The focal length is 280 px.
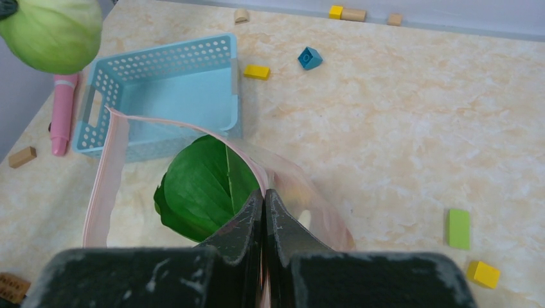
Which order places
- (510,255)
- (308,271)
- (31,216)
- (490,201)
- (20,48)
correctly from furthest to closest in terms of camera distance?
(31,216) > (490,201) > (510,255) > (20,48) > (308,271)

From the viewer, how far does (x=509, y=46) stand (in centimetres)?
50.8

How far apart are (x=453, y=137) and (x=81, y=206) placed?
2.227 feet

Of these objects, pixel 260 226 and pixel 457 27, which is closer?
pixel 260 226

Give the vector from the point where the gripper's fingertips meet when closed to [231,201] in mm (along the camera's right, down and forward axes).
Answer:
(-29, 17, 76)

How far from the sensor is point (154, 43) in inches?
26.24

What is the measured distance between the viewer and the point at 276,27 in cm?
62.1

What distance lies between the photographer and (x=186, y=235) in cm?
23.4

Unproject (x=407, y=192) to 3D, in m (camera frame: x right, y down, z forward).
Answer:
(0.213, 0.057, 0.436)

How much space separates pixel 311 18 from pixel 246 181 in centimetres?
51.8

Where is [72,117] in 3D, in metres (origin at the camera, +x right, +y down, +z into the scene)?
(-0.446, -0.087, 0.611)

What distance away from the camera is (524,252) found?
37.9 cm

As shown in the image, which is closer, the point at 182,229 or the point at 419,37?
the point at 182,229

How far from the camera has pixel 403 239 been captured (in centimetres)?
41.0

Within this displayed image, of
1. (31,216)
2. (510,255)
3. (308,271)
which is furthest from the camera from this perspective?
(31,216)

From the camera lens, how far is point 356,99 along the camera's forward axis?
1.692 feet

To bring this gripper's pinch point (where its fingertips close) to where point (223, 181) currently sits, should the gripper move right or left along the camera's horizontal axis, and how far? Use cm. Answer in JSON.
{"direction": "left", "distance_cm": 3.5}

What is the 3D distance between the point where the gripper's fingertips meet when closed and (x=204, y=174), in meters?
0.085

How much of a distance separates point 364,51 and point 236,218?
0.548 meters

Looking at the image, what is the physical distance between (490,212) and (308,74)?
383 millimetres

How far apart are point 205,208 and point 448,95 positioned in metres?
0.477

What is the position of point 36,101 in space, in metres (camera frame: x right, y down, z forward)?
(-0.579, -0.133, 0.673)

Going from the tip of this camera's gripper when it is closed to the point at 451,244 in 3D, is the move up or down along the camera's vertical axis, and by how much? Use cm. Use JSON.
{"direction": "down", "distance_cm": 10.4}

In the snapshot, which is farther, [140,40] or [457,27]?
[140,40]

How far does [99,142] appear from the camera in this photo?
52.5cm

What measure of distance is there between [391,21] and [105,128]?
62.0 centimetres

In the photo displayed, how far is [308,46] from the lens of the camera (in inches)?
23.00
